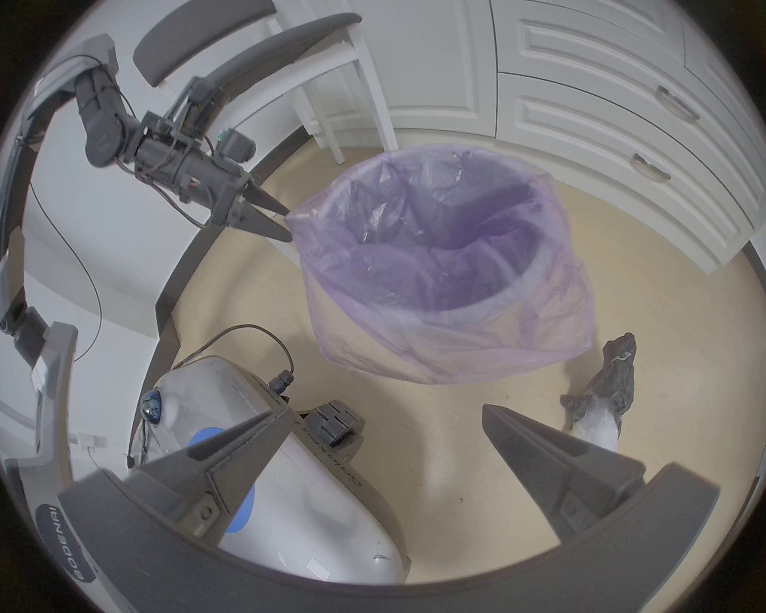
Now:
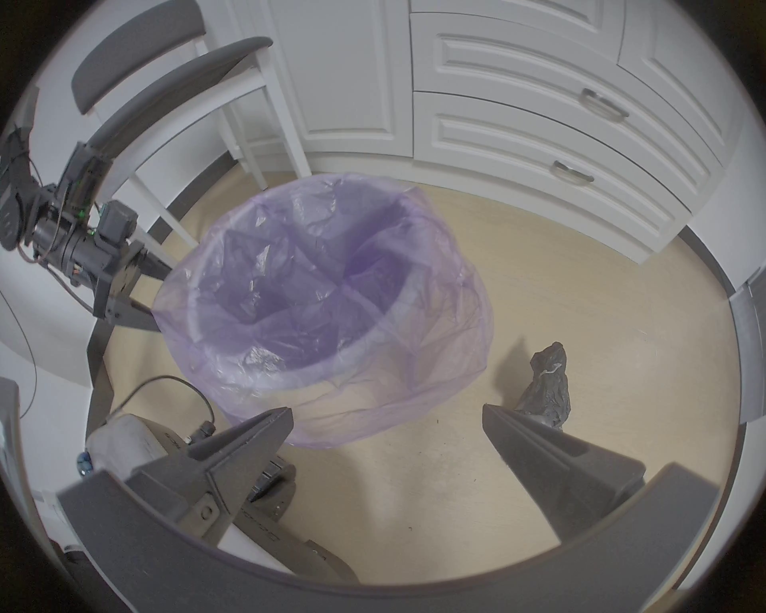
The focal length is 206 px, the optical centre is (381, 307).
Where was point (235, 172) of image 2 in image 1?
[310, 147]
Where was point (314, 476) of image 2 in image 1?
[379, 434]
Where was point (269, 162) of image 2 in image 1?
[346, 137]
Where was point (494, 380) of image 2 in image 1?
[565, 367]
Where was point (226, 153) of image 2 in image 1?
[301, 128]
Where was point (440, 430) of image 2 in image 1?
[508, 405]
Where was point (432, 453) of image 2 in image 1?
hidden
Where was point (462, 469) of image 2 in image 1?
hidden
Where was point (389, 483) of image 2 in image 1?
[451, 450]
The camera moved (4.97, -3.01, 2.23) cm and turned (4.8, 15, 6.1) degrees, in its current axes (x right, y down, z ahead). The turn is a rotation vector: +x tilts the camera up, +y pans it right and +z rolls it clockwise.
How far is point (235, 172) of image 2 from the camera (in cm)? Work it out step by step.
In image 1: (310, 147)
Lens distortion: too large to triangulate
Depth by eye ≈ 77.4 cm
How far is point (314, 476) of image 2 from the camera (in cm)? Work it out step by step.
In image 1: (379, 434)
Lens distortion: too large to triangulate
Depth by eye ≈ 27.4 cm
